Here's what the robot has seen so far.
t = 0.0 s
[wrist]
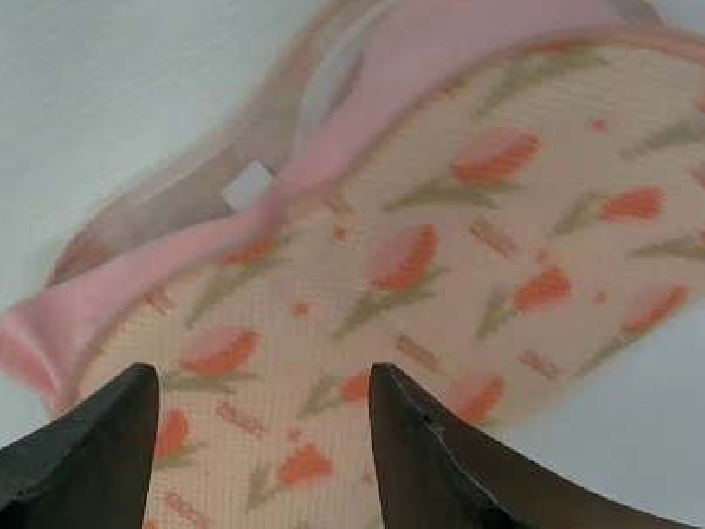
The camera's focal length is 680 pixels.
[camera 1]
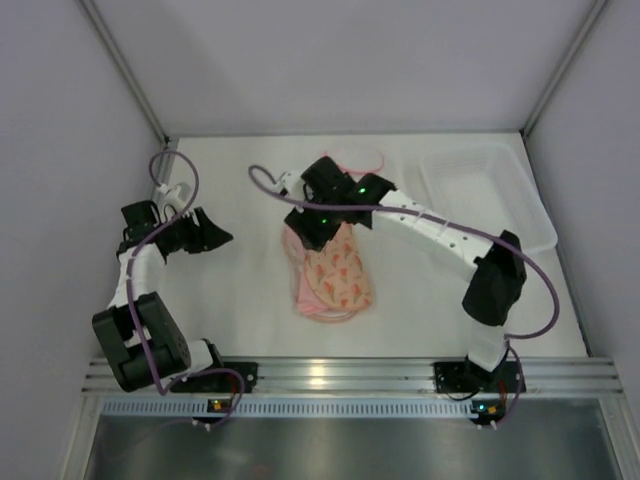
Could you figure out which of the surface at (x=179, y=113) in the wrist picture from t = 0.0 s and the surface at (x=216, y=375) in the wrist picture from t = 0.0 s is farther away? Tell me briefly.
The surface at (x=179, y=113) in the wrist picture from t = 0.0 s lies farther out.
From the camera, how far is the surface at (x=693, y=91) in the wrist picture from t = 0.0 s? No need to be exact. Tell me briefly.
It's about 24 cm away.
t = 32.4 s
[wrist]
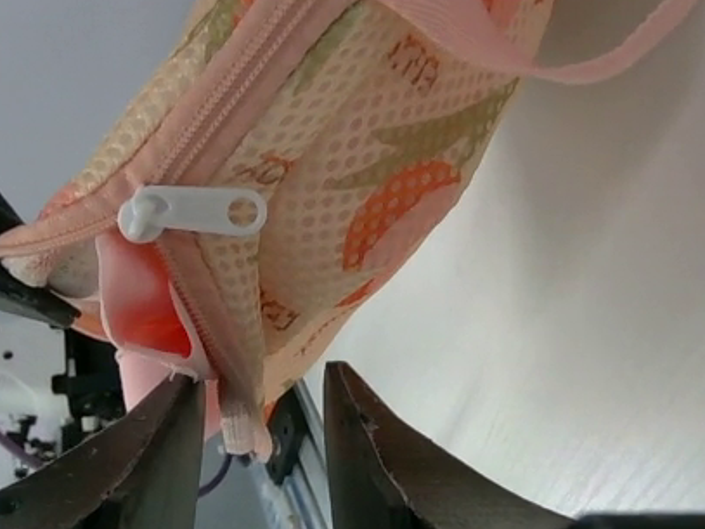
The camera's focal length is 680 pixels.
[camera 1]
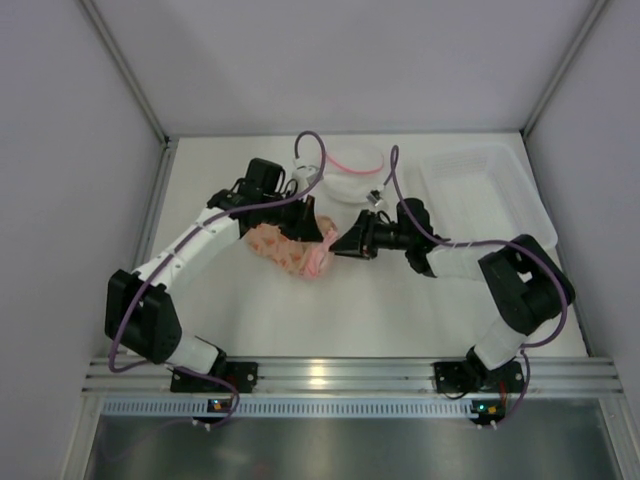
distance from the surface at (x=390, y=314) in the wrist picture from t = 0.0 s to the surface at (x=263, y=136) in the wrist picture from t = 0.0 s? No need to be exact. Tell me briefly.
My estimate is 10 cm.
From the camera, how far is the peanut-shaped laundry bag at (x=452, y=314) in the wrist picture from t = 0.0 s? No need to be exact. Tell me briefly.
Roughly 27 cm from the viewpoint.
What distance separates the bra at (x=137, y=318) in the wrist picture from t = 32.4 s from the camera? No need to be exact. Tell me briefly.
13 cm, roughly.
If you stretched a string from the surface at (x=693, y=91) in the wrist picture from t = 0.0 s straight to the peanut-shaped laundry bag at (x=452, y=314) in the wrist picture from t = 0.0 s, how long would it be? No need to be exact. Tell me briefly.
Around 11 cm, point to point.
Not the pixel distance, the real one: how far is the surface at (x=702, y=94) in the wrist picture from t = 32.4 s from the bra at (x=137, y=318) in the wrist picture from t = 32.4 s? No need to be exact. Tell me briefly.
16 cm or so.
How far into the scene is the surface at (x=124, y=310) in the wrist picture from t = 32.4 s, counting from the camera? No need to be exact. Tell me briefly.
Somewhere near 13 cm.
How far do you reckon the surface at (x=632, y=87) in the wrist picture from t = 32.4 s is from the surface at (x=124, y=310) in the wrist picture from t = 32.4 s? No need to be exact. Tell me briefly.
Somewhere around 17 cm.
